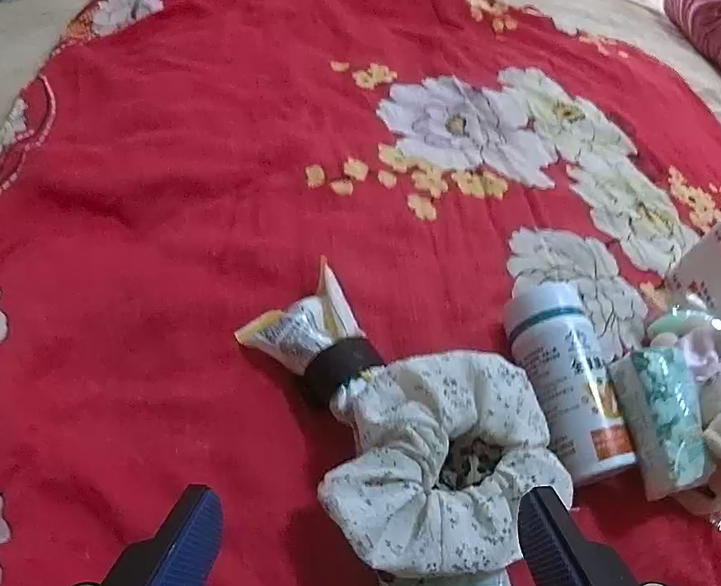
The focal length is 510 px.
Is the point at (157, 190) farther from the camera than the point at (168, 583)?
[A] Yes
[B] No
[A]
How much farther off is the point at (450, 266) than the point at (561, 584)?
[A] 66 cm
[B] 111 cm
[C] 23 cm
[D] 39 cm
[C]
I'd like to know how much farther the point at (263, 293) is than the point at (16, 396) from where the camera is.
6 cm.
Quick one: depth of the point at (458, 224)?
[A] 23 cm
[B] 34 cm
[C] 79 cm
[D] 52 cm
[B]
